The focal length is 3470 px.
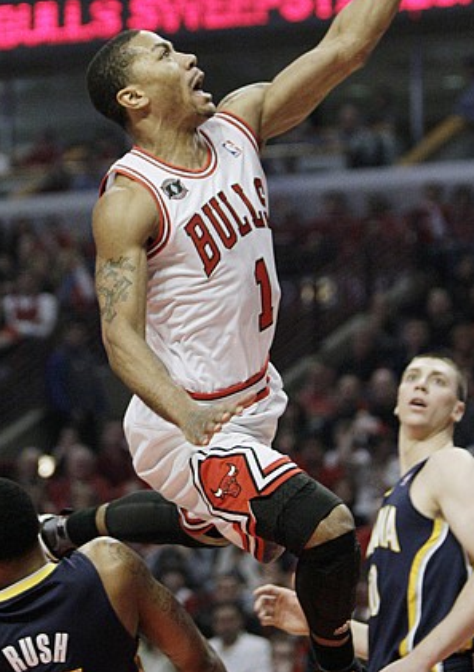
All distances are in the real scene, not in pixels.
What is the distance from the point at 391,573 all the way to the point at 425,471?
35 cm

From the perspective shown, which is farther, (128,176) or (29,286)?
(29,286)

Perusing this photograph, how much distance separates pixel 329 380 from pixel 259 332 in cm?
1941

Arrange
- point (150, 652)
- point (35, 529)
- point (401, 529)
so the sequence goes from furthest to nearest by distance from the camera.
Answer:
point (150, 652), point (401, 529), point (35, 529)

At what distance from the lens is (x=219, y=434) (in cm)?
912

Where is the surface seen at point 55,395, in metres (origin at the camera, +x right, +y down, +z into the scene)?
(-1.63, 0.53, 31.02)

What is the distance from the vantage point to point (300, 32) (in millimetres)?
34355

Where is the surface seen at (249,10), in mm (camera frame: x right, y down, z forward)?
(128, -3249, 34534)

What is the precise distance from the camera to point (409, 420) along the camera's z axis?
1126 centimetres

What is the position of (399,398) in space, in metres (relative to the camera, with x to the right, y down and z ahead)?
(0.54, 0.21, 11.46)

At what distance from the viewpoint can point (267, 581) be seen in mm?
21586

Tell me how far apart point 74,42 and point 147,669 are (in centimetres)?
1611

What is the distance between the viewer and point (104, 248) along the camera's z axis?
9.32 meters

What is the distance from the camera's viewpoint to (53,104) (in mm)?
44993

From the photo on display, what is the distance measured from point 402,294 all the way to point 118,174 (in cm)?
2182

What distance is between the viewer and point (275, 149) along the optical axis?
126ft

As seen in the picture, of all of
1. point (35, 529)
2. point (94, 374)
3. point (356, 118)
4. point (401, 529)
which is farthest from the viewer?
point (356, 118)

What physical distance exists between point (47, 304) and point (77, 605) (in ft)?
78.8

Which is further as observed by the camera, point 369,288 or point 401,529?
point 369,288

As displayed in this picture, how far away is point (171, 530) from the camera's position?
9.92m

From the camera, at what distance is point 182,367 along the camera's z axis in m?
9.44

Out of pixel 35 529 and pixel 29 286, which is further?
pixel 29 286

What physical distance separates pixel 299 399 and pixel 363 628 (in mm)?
17298
